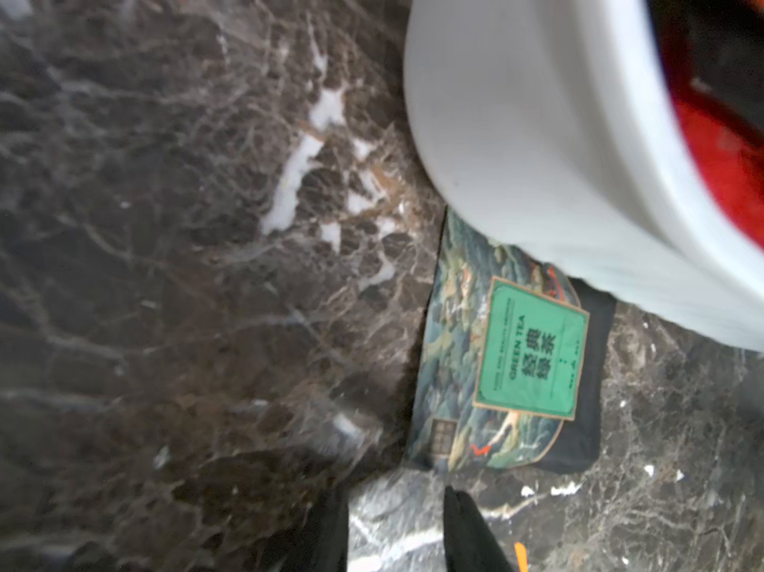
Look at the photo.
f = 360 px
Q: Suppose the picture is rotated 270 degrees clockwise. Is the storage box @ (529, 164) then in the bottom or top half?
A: top
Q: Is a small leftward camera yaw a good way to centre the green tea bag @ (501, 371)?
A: no
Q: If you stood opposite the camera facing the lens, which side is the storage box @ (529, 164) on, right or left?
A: left
